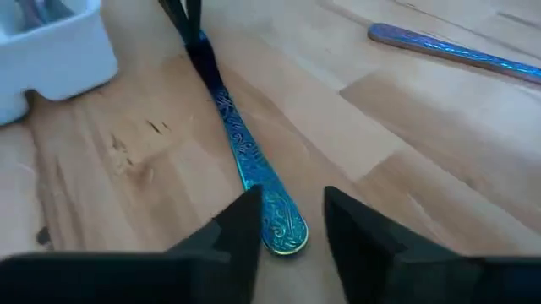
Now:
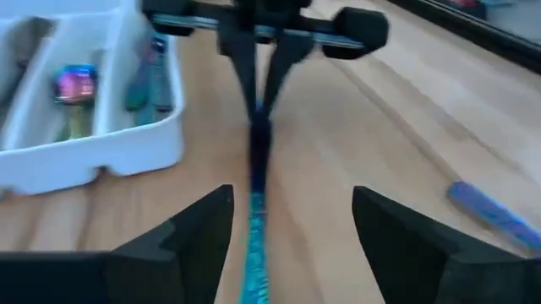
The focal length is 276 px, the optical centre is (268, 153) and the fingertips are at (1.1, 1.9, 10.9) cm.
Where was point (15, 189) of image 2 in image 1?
out of view
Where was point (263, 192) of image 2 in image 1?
[223, 86]
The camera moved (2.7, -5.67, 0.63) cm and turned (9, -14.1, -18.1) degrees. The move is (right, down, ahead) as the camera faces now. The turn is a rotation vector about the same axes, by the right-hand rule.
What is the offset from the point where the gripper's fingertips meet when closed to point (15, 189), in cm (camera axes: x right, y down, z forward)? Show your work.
Match in image 1: out of view, so can't triangulate
Depth ≈ 17.1 cm
Right of the camera ≈ -15.9 cm
Down from the camera ≈ 2.3 cm
From the fingertips = (right, down, depth) - fingertips = (-15.9, 2.3, 17.1) - (1.1, 1.9, 10.9) = (-17.0, 0.4, 6.2) cm
Between the fingers? no
